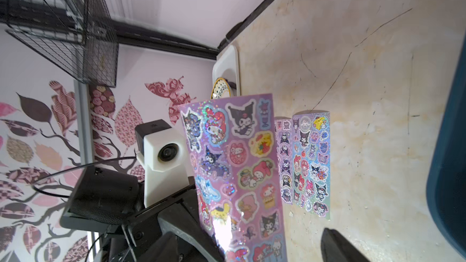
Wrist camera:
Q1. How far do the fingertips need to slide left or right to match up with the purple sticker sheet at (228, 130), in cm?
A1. 1.5 cm left.

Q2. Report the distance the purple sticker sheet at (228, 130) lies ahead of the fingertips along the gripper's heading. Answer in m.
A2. 0.048 m.

